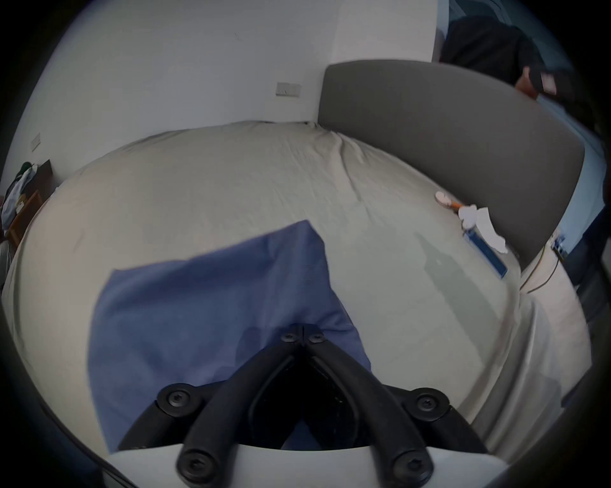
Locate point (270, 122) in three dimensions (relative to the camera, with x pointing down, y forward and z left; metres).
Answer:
(-0.879, 1.087, 0.254)

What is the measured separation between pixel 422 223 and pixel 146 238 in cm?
48.9

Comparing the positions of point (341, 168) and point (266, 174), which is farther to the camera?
point (341, 168)

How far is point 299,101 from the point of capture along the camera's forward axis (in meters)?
1.05

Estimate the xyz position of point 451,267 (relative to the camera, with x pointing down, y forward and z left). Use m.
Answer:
(0.039, 0.242, -0.248)

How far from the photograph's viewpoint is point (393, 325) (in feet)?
0.54

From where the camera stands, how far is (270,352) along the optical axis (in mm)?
74

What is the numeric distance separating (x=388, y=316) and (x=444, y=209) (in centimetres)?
41.9

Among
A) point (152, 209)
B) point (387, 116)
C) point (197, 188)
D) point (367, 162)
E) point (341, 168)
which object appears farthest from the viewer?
point (387, 116)

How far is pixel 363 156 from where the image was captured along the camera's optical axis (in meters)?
0.62

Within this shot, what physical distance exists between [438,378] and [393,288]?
0.399 ft

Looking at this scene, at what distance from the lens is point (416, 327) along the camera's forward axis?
0.539 feet

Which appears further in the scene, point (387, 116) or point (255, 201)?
point (387, 116)

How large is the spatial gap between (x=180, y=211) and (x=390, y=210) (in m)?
0.39

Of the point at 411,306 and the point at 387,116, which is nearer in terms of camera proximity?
the point at 411,306

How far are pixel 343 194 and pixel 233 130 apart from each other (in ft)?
2.61

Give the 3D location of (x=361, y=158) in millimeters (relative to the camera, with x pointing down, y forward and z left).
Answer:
(-319, 595, -203)

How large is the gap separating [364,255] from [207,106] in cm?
129.6

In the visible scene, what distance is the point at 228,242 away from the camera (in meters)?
0.22

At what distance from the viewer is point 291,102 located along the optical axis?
3.394 ft

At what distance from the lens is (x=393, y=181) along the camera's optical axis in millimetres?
465

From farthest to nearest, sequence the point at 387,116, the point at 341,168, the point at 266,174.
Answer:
the point at 387,116
the point at 341,168
the point at 266,174

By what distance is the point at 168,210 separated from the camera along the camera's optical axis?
0.25m
